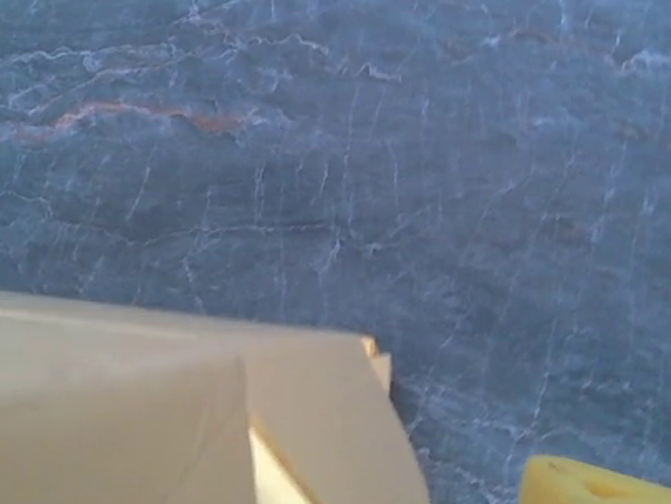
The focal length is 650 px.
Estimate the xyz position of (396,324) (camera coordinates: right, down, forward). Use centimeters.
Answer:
(2.0, 2.3, 20.8)

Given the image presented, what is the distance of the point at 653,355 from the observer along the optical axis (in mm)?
190

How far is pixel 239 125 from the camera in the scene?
24.6 centimetres

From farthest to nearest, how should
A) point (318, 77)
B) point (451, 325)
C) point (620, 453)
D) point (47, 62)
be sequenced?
point (47, 62) > point (318, 77) > point (451, 325) > point (620, 453)

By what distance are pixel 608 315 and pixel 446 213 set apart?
0.060m

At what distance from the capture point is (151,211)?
24.0 cm

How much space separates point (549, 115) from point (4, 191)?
0.210m

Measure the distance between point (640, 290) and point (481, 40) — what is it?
10.7 cm

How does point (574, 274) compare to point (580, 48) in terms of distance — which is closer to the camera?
point (574, 274)

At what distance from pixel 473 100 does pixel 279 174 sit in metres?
0.075

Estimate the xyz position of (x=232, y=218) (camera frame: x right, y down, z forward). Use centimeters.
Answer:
(-3.7, -1.2, 23.3)

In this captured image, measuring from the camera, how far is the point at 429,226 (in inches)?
8.55

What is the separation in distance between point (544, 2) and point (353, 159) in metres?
0.094

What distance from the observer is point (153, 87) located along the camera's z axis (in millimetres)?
260

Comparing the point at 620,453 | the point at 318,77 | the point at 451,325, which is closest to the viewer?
the point at 620,453

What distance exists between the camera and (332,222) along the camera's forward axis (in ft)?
0.737

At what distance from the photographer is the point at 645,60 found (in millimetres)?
224

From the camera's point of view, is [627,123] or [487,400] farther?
[627,123]

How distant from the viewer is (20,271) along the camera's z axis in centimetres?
24.2

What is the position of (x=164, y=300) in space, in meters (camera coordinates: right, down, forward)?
(-0.060, 0.017, 0.226)

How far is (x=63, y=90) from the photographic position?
10.60 inches

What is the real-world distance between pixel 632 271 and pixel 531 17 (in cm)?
10.3
